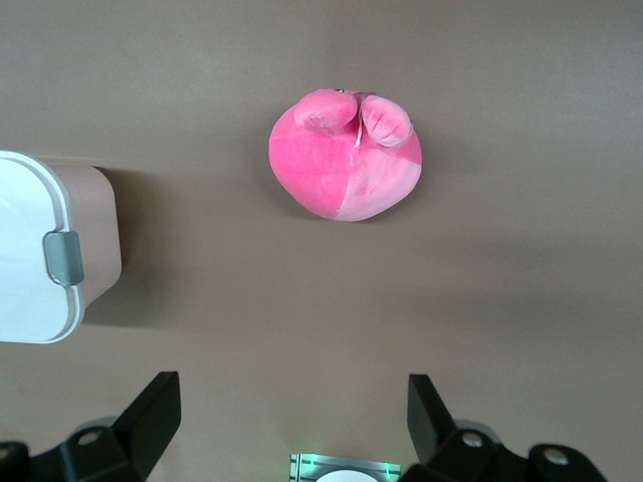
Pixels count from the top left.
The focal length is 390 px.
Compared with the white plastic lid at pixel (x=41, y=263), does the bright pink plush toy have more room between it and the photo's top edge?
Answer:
no
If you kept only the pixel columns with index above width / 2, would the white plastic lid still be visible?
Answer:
no
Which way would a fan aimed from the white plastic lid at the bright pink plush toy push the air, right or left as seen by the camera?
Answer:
right
